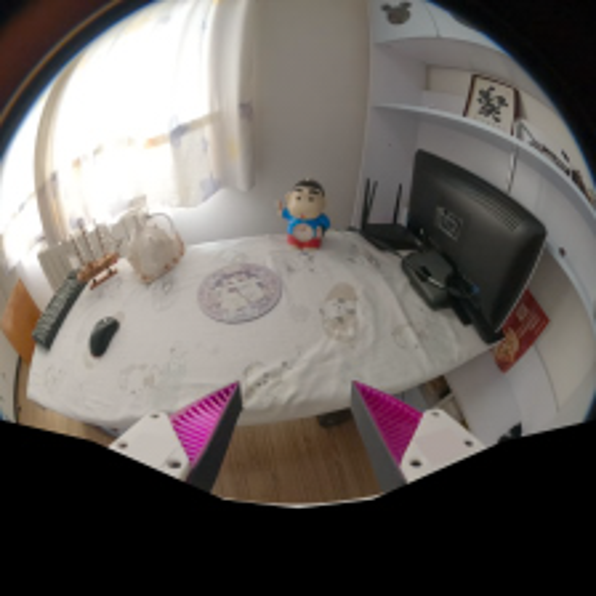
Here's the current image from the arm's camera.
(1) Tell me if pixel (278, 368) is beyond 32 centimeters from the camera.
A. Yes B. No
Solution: A. Yes
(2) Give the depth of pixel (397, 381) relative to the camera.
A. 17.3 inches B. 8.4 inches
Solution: A. 17.3 inches
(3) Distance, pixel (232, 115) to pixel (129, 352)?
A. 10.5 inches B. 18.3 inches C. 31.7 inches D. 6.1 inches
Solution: C. 31.7 inches
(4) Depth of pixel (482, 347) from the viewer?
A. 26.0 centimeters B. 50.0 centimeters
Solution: B. 50.0 centimeters
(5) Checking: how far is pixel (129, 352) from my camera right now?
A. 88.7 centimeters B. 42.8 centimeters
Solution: B. 42.8 centimeters
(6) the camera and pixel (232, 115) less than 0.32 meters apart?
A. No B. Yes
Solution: A. No
